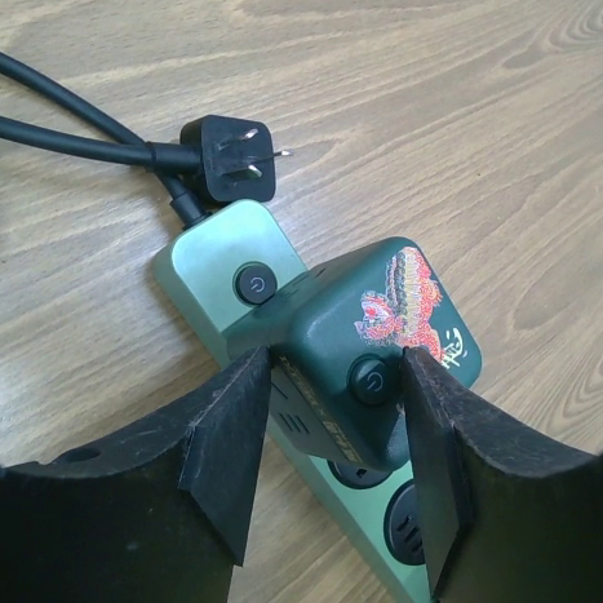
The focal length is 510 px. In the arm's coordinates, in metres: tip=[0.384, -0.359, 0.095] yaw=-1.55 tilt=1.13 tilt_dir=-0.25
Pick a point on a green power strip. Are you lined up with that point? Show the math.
Green power strip: pixel (194, 267)
Spot straight below the gripper: (335, 355)
Offset right in the image ≈ -0.031 m
Offset up in the image ≈ 0.034 m
Image right, in the arm's axes = (cos(yaw), sin(yaw)) = (cos(-1.55), sin(-1.55)) = (0.021, -1.000)
Image up, in the arm's axes = (-sin(yaw), cos(yaw)) = (1.000, 0.021)
Move = offset right × image right + offset up × image up = -0.031 × (0.021, -1.000) + 0.034 × (1.000, 0.021) = (0.033, 0.032) m
Goal = tip + move = (0.384, -0.359) + (0.033, 0.032) = (0.417, -0.327) m
Length of the move = √(0.033² + 0.032²) = 0.046 m
Lined up (within 0.02 m)? 0.046 ≥ 0.02, so no
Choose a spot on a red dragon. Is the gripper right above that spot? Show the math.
Red dragon: pixel (398, 315)
Spot straight below the gripper: (335, 355)
Offset right in the image ≈ 0.015 m
Offset up in the image ≈ 0.012 m
Image right, in the arm's axes = (cos(yaw), sin(yaw)) = (cos(-1.55), sin(-1.55)) = (0.021, -1.000)
Image up, in the arm's axes = (-sin(yaw), cos(yaw)) = (1.000, 0.021)
Move = offset right × image right + offset up × image up = 0.015 × (0.021, -1.000) + 0.012 × (1.000, 0.021) = (0.012, -0.015) m
Goal = tip + move = (0.384, -0.359) + (0.012, -0.015) = (0.396, -0.374) m
Length of the move = √(0.012² + (-0.015)²) = 0.019 m
Lined up (within 0.02 m)? 0.019 < 0.02, so yes
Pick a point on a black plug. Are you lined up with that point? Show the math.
Black plug: pixel (238, 151)
Spot straight below the gripper: (335, 355)
Offset right in the image ≈ -0.016 m
Offset up in the image ≈ 0.083 m
Image right, in the arm's axes = (cos(yaw), sin(yaw)) = (cos(-1.55), sin(-1.55)) = (0.021, -1.000)
Image up, in the arm's axes = (-sin(yaw), cos(yaw)) = (1.000, 0.021)
Move = offset right × image right + offset up × image up = -0.016 × (0.021, -1.000) + 0.083 × (1.000, 0.021) = (0.083, 0.018) m
Goal = tip + move = (0.384, -0.359) + (0.083, 0.018) = (0.467, -0.341) m
Length of the move = √(0.083² + 0.018²) = 0.085 m
Lined up (within 0.02 m)? 0.085 ≥ 0.02, so no
